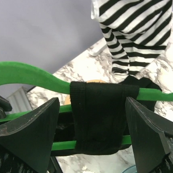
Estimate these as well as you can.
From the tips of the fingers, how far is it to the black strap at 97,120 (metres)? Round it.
About 0.03m.

